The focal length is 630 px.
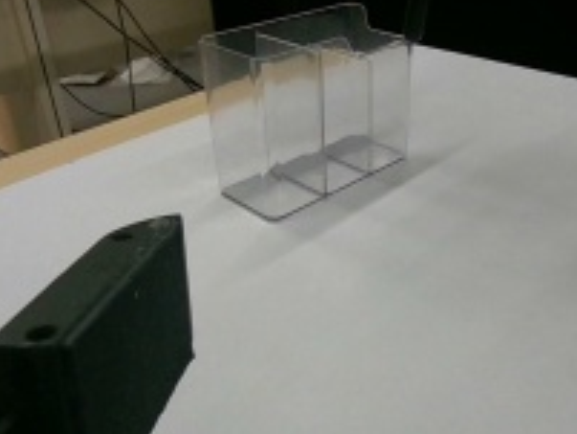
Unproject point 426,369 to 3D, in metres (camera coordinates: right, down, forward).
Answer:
(0.061, 0.066, 0.268)

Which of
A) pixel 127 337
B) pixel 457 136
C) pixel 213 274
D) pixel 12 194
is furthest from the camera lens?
pixel 457 136

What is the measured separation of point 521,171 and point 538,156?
27mm

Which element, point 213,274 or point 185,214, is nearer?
point 213,274

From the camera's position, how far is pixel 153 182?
43.6cm

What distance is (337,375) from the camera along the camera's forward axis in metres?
0.271

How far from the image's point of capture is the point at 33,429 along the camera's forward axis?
2.78 inches

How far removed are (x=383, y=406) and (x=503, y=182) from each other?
0.213 meters

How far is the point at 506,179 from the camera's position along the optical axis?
0.409m

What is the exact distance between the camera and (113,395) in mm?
77

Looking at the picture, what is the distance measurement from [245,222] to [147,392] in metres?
0.296

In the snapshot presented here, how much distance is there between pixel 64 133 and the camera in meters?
1.780

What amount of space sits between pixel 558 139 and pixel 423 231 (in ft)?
0.571

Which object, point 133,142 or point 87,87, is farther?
point 87,87

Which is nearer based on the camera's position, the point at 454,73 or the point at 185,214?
the point at 185,214

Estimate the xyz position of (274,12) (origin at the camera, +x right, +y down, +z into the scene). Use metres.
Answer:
(-0.031, -0.499, 1.531)

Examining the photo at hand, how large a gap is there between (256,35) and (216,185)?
0.102 metres

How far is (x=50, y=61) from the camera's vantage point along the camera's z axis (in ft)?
5.542

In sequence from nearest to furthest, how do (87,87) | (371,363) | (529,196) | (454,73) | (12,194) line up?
(371,363) → (529,196) → (12,194) → (454,73) → (87,87)

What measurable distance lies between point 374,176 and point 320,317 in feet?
0.486

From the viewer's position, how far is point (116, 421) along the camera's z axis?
3.09 inches

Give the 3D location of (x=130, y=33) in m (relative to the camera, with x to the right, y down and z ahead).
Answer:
(-0.426, -0.507, 1.772)

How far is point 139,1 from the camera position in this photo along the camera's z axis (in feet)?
5.788
